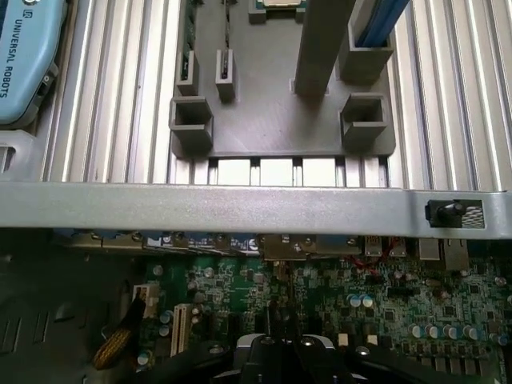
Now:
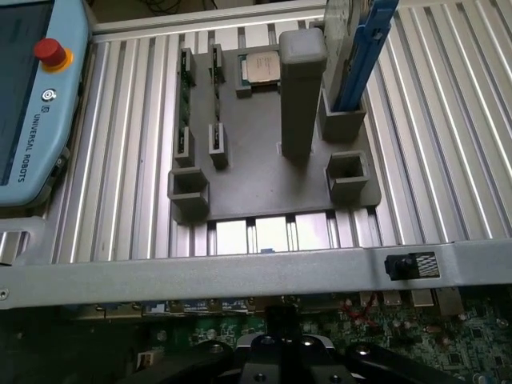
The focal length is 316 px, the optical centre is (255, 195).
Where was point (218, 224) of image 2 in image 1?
[220, 162]
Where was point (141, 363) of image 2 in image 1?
[136, 295]
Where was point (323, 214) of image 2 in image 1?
[332, 160]
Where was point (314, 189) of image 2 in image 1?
[326, 132]
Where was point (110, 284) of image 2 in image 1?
[111, 208]
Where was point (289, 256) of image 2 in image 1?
[318, 192]
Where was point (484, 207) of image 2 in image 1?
[500, 166]
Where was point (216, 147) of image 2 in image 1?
[224, 76]
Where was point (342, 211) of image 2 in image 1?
[353, 159]
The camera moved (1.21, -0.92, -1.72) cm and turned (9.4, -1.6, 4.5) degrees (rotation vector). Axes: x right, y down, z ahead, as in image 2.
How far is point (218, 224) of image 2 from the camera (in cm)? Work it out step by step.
Same point in image 1: (220, 162)
Lens distortion: small
Corrected for the turn = (220, 162) rotated by (-9.4, 1.6, -4.5) degrees = (229, 216)
Parallax in x = 229 − 218 = 11 px
Pixels from centre = 229 − 255 = -26 px
Depth = (focal length × move right − pixels from centre × move ahead) / parallax = (316 × 1.21 − (-26) × (-1.72)) / 11 = (382.36 − 44.72) / 11 = 337.64 / 11 = 30.7 cm
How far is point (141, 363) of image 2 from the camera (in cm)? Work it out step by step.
Same point in image 1: (136, 295)
Lens distortion: small
Corrected for the turn = (136, 295) rotated by (-9.4, 1.6, -4.5) degrees = (149, 364)
Parallax in x = 149 − 141 = 8 px, too small to triangulate
Estimated depth ≈ 22.7 cm
